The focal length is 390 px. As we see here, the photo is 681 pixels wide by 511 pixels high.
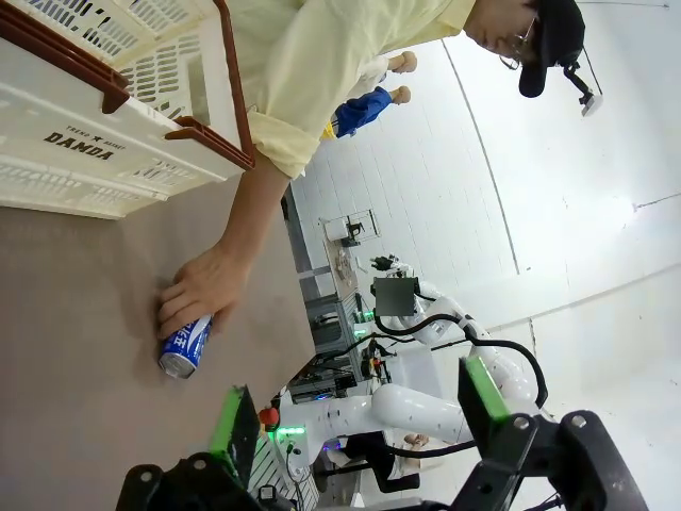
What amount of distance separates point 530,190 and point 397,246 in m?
1.821

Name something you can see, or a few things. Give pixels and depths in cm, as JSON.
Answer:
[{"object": "can", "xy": [185, 348], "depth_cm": 46.5}, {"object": "basket", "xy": [81, 145], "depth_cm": 23.1}]

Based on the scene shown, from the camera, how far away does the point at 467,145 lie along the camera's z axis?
4.566m

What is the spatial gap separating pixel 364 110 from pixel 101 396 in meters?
3.332

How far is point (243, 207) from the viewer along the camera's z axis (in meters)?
0.526

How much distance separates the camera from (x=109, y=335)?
38.3 centimetres

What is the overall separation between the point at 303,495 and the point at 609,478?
1201mm

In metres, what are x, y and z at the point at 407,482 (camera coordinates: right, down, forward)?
(0.582, 1.958, 3.010)

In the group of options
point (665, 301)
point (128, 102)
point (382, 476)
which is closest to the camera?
point (128, 102)

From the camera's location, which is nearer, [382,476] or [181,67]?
[181,67]

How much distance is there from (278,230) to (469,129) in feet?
13.597

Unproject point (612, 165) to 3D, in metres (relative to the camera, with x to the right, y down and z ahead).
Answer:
(3.352, -1.189, 3.854)

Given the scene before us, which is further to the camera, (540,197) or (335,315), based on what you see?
(540,197)

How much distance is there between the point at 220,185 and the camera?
2.665ft

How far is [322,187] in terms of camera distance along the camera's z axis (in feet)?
16.264

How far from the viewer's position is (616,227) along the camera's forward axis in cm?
388.2

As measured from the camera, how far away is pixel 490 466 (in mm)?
79

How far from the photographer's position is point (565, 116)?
13.249ft
